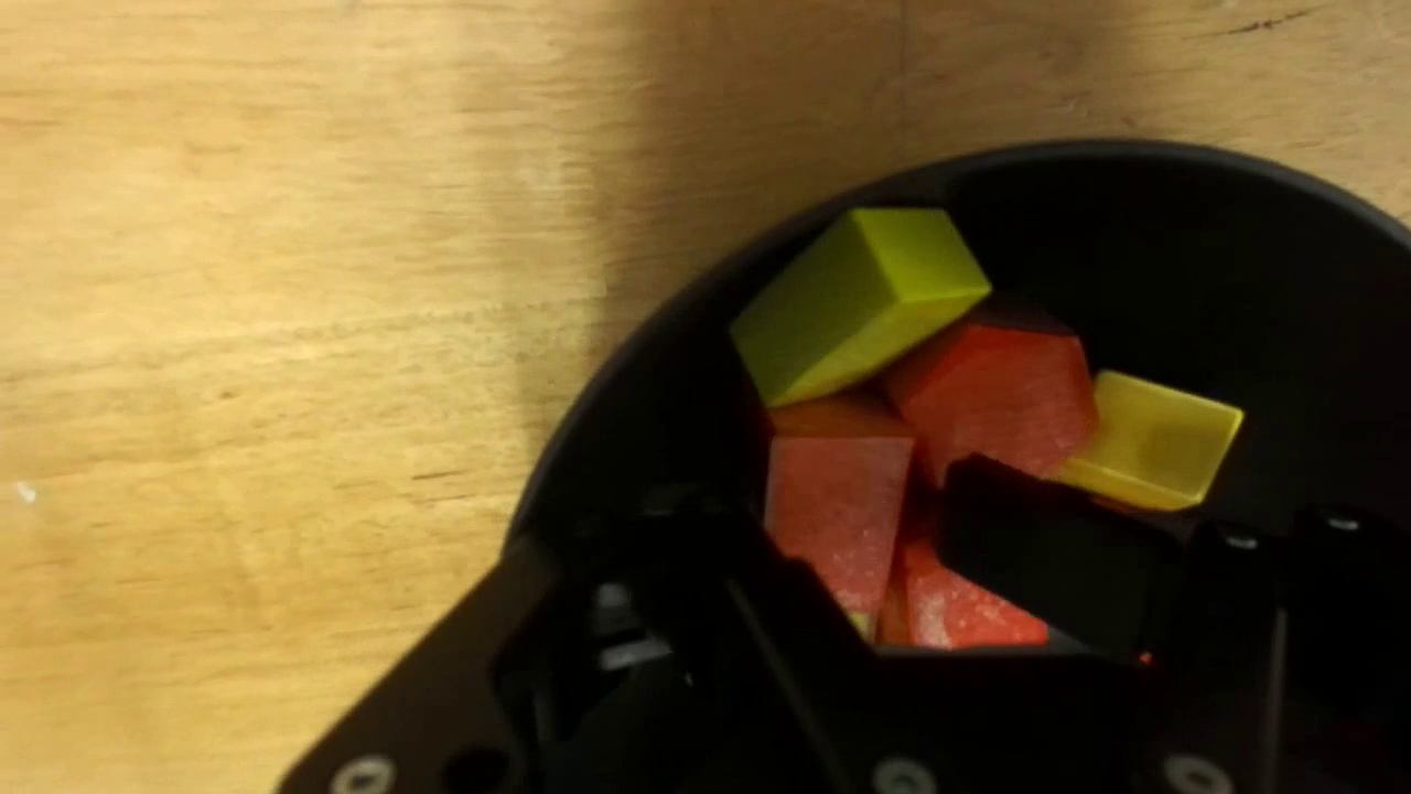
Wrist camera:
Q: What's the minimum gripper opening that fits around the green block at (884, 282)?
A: 1.0 inches.
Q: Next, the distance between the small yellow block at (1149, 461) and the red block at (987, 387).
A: 1.6 inches.
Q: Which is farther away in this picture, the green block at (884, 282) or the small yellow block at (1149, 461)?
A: The small yellow block.
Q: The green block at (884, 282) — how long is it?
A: 1.8 inches.
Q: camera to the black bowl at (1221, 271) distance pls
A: 5.7 inches.
